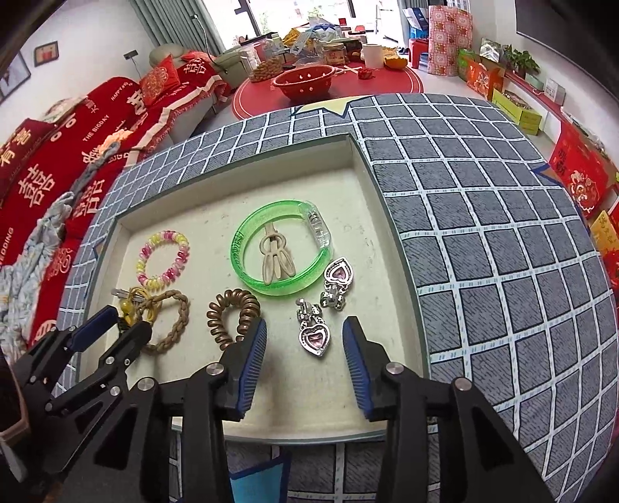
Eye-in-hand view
Would you mind estimating how wide the heart earring at pixel column 314, row 336 is, in mm? Tell me briefly.
16 mm, roughly.
Distance of the heart earring at pixel column 314, row 336 from the lens, in mm? Answer in a sentence.
The depth is 137 mm.
